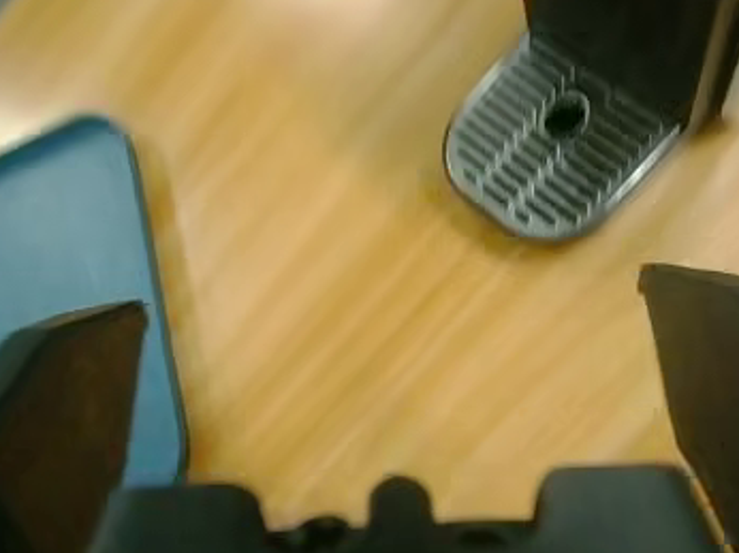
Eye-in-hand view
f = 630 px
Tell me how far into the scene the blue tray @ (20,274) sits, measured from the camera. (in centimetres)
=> 39.5 cm.
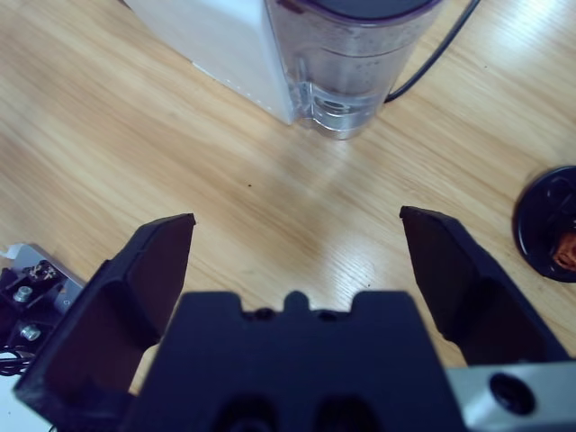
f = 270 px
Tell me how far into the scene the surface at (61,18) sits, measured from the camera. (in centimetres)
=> 29.6 cm.
